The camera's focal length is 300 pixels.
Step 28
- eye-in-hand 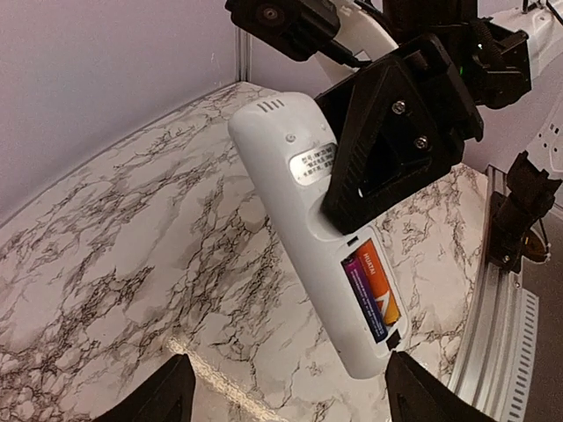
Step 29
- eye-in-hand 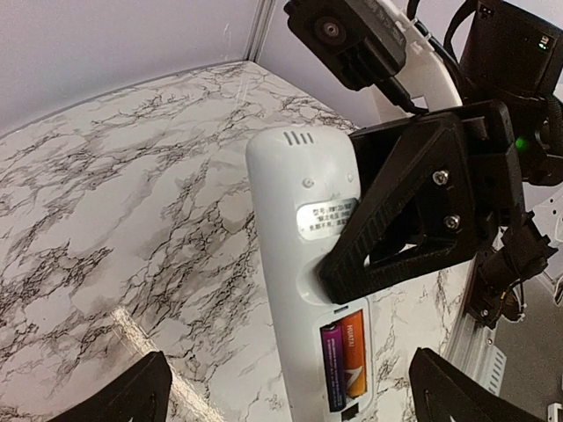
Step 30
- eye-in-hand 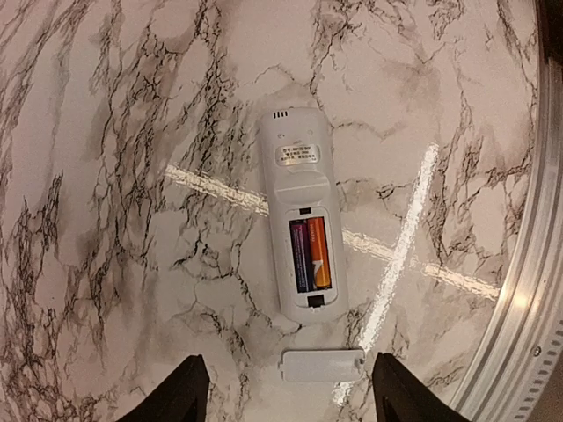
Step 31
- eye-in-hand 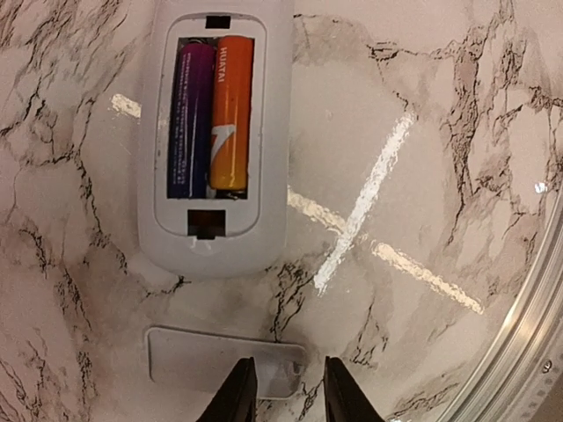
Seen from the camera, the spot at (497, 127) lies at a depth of 4.2 inches.
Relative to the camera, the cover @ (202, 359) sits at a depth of 3.9 inches.
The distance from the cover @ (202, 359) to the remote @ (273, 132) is 3.3 inches.
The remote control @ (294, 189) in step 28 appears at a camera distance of 4.4 inches.
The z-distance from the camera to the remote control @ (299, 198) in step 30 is 7.1 inches.
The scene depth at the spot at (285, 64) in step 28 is 29.5 inches.
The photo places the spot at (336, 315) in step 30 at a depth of 7.2 inches.
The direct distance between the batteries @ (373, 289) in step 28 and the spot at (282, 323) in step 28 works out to 8.6 inches.
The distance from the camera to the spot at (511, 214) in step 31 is 4.5 inches.
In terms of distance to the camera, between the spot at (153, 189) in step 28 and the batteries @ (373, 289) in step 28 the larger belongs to the spot at (153, 189) in step 28.
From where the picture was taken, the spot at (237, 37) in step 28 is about 29.0 inches away.
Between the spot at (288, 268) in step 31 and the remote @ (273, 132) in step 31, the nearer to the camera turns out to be the remote @ (273, 132) in step 31.
